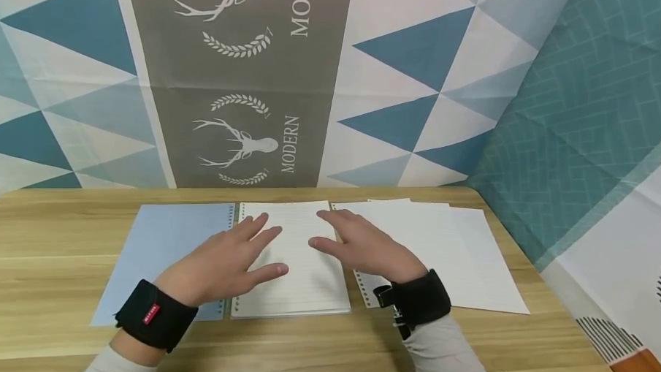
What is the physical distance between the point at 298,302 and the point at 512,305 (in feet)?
1.116

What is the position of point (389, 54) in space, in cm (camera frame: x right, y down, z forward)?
(9.2, -22.9, 53.4)

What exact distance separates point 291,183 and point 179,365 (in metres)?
0.414

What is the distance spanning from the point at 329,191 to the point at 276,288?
27.9 centimetres

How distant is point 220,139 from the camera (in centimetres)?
61.4

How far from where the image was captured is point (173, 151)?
2.029 ft

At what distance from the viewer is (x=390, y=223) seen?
0.693 m

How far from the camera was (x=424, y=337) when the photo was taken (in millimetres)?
389

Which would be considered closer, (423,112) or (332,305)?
(332,305)

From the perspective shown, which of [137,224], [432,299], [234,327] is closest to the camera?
[432,299]

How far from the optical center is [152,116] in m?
0.559

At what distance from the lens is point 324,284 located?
0.554 m

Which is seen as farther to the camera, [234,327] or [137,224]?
[137,224]

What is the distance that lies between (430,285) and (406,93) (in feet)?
1.163

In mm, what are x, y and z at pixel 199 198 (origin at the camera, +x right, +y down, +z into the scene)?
(-269, 29, 679)

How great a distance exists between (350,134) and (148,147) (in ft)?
1.242

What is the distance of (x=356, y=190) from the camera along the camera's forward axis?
29.61 inches

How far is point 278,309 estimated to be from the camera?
1.676ft

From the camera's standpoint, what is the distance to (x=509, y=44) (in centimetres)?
56.2

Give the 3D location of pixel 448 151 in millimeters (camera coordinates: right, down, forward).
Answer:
(242, -80, 720)

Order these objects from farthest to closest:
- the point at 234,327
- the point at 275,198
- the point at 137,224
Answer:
the point at 275,198
the point at 137,224
the point at 234,327

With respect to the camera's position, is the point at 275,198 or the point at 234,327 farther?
the point at 275,198

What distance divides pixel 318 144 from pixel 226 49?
0.250 m
